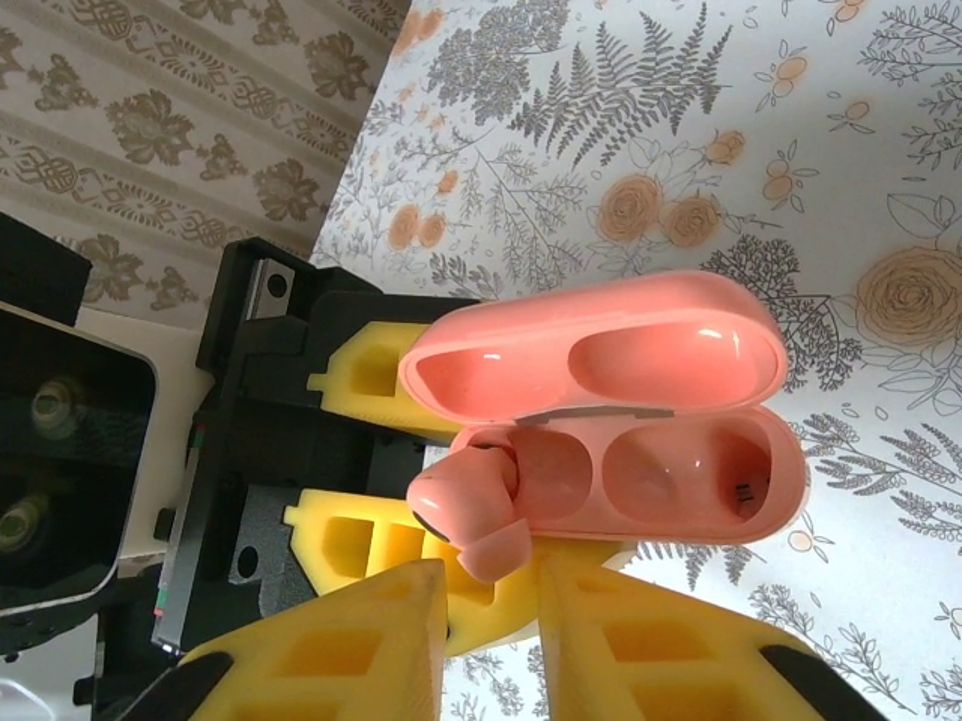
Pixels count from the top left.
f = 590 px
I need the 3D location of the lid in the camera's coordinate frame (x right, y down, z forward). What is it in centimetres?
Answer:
2.7, -0.3, 8.2
